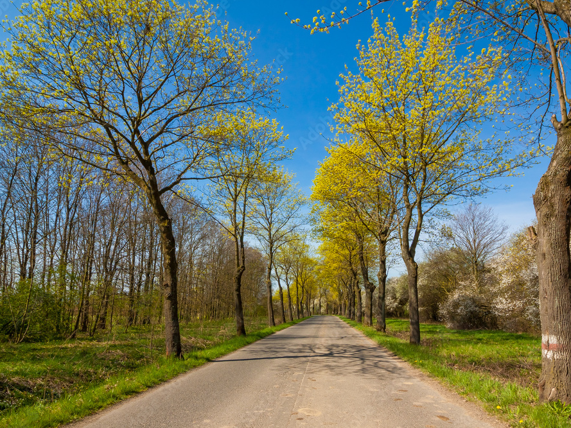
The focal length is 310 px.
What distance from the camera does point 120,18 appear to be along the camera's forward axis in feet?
26.0

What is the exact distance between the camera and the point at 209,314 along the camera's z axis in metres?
32.9

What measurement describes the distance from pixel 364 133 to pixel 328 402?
31.5 feet

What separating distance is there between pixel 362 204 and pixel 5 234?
17443mm

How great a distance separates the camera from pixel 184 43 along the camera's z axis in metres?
8.83

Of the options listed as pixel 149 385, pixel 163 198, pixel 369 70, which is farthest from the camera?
pixel 163 198

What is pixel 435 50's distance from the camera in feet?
32.5

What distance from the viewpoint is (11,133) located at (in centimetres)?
841

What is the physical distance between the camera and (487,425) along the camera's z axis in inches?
155

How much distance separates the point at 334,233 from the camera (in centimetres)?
2172

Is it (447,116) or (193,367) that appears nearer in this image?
(193,367)

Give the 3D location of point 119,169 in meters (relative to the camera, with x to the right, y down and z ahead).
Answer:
(-6.41, -1.74, 12.00)

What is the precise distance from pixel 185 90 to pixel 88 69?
2439 millimetres

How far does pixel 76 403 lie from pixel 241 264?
12.6 m

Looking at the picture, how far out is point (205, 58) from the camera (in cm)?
903

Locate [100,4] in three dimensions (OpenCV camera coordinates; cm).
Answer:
(-460, -524, 773)

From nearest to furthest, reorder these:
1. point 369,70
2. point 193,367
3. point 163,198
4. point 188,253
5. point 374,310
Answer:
point 193,367
point 369,70
point 163,198
point 188,253
point 374,310

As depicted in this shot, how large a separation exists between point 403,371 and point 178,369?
5.60 meters

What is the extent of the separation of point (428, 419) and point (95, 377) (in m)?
7.73

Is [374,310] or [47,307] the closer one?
[47,307]

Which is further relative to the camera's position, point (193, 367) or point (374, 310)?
point (374, 310)

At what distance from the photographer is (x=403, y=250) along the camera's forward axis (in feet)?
40.1

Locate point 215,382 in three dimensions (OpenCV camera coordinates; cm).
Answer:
(-148, 360, 654)
